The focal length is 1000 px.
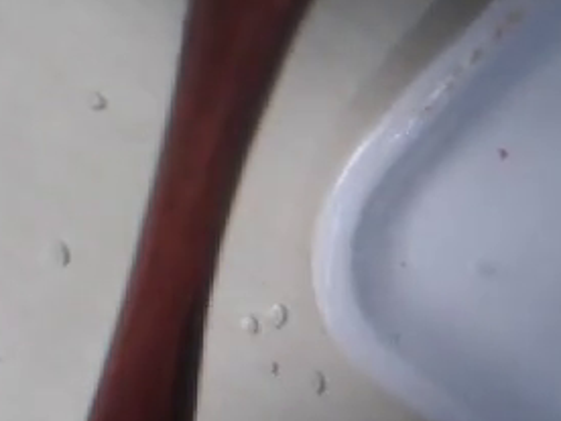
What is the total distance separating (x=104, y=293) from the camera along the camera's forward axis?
0.176 metres

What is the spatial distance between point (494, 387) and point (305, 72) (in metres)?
0.072

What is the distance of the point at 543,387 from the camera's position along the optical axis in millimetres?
199

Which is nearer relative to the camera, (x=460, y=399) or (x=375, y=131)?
(x=375, y=131)

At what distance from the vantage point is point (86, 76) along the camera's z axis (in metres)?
0.163

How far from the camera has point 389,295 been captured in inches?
7.27

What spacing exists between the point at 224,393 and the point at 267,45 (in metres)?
0.110

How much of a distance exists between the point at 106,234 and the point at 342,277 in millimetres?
42

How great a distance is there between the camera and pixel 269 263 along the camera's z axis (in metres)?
0.180

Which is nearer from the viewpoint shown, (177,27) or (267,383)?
(177,27)

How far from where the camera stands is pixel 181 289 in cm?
9.5

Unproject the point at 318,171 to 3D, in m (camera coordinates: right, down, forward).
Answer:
(0.006, -0.007, 0.176)

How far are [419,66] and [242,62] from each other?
0.087 meters

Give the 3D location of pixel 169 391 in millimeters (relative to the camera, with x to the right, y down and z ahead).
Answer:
(-11, 18, 98)

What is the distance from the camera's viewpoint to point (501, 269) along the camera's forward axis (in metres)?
0.189

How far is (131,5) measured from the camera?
0.161 m

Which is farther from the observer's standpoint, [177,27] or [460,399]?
[460,399]

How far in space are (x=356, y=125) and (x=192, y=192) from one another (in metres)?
0.085

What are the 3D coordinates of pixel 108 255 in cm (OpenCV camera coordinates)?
(-3.0, 0.8, 17.4)

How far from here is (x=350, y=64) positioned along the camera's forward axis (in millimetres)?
171
